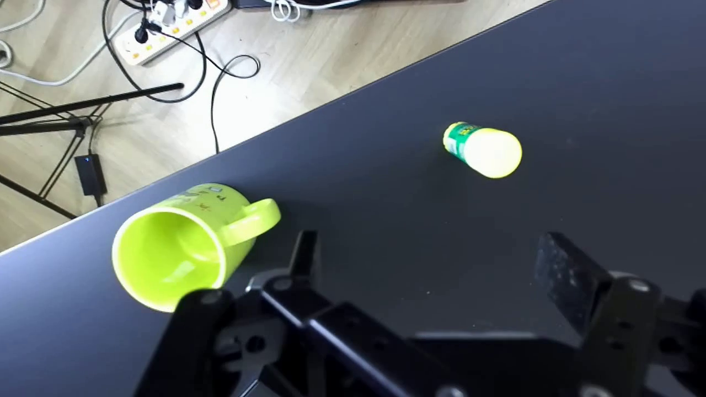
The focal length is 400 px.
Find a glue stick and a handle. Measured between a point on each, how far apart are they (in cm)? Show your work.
Glue stick: at (486, 146), depth ≈ 25.8 cm
Handle: at (261, 213), depth ≈ 32.3 cm
Difference across the image ≈ 16.5 cm
Depth difference = 32.3 − 25.8 = 6.5 cm
Distance = √(difference across the image² + depth difference²) = √(16.5² + 6.5²) = 17.7 cm
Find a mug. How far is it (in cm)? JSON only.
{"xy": [182, 243], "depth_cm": 37.7}
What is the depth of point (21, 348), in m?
0.45
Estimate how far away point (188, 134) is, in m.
1.15
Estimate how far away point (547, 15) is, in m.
0.34
